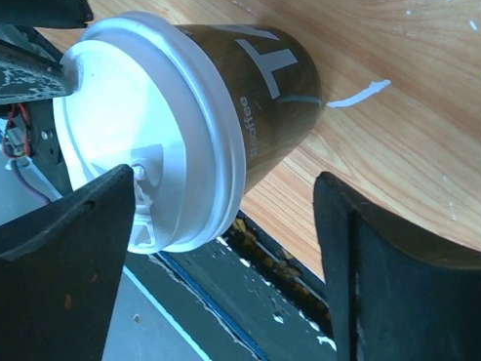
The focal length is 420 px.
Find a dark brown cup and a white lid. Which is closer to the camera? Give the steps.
Dark brown cup: at (262, 60), depth ≈ 16.2 cm
White lid: at (147, 117), depth ≈ 13.0 cm
Depths: 13.0 < 16.2
Closer: white lid
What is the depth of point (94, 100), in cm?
14.7
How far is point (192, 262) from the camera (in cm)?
32.2
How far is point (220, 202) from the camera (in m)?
0.13
